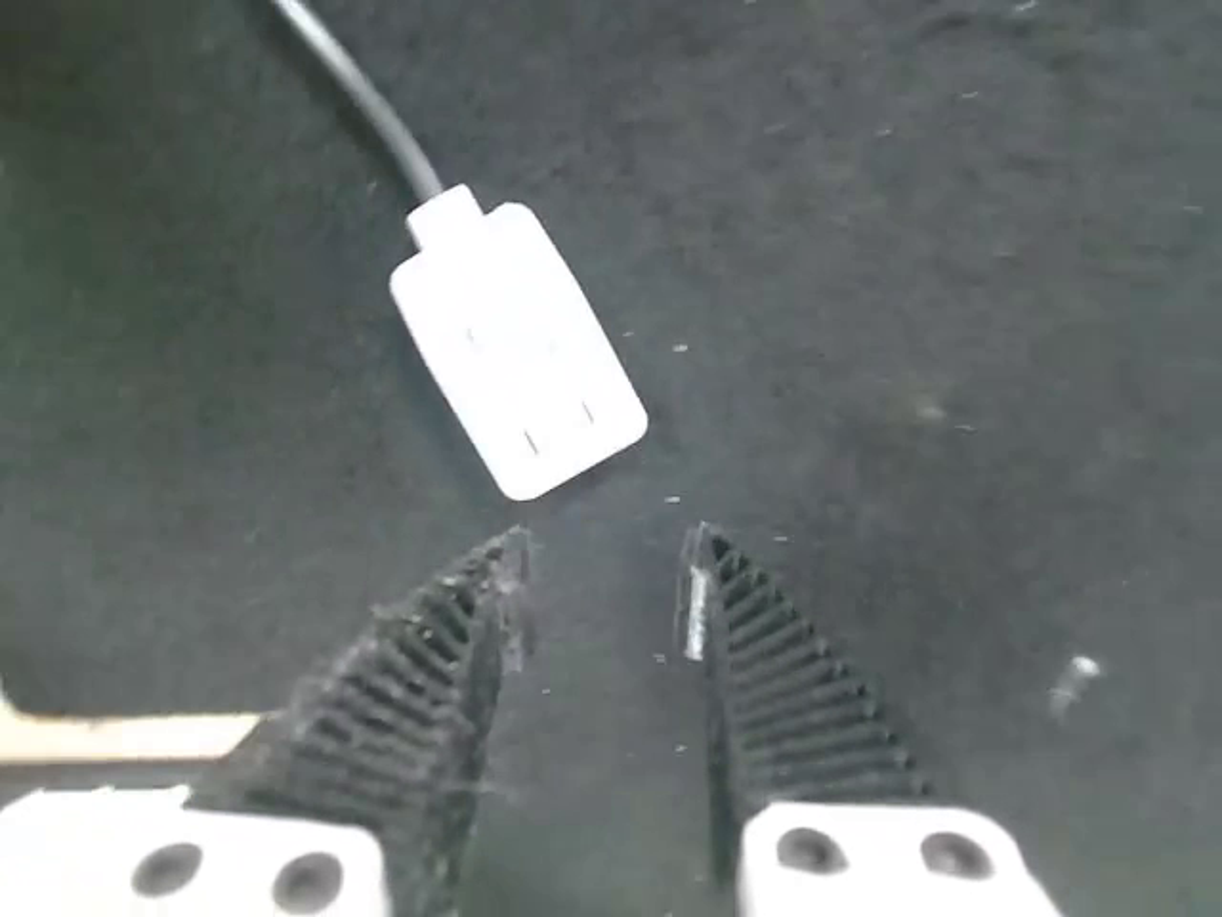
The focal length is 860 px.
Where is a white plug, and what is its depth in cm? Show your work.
Position in the image: (516, 348)
Endpoints: (434, 199), (583, 470)
Apparent size = sqrt((583 - 434)^2 + (470 - 199)^2) = 309 px
Real size: about 5.9 cm
Depth = focal length * real size / apparent size = 860 * 5.9 / 309 = 16.4 cm
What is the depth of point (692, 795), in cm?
20.5
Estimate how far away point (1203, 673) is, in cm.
22.0
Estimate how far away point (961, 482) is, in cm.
19.8
